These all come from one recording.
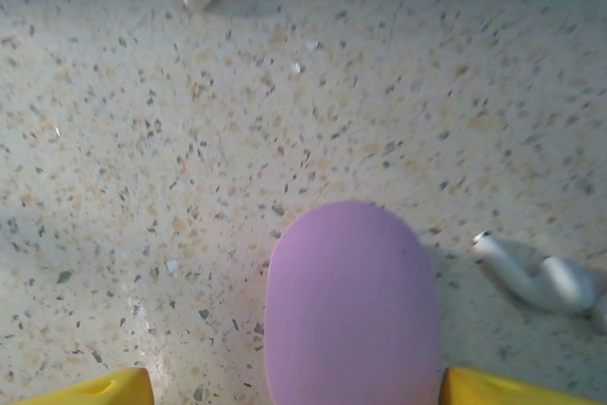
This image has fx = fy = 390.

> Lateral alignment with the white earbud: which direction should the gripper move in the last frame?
right
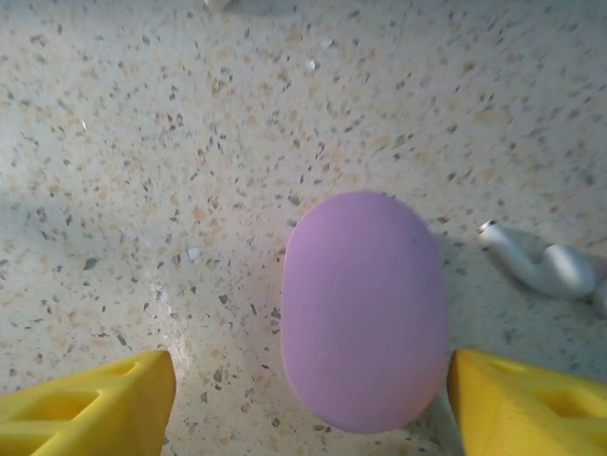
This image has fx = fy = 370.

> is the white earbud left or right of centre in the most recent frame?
right
